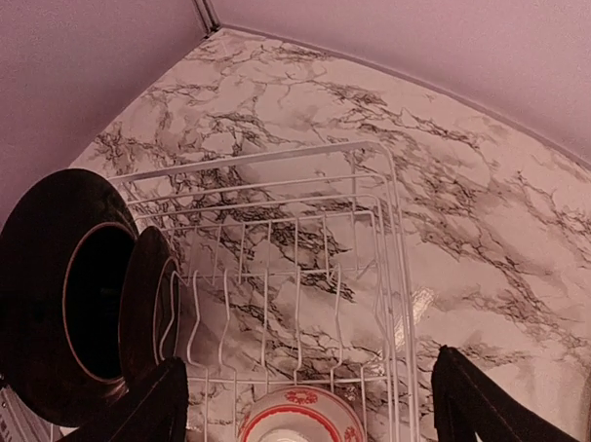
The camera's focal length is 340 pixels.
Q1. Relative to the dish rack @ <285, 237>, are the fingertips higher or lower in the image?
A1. lower

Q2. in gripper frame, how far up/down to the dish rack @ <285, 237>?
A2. down by 11.1 centimetres

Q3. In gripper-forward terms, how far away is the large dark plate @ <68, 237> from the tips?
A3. 10.4 centimetres

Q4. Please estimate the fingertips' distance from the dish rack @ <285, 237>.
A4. 28.8 centimetres

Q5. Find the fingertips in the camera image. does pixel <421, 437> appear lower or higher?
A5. lower

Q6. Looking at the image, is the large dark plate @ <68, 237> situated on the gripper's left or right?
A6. left

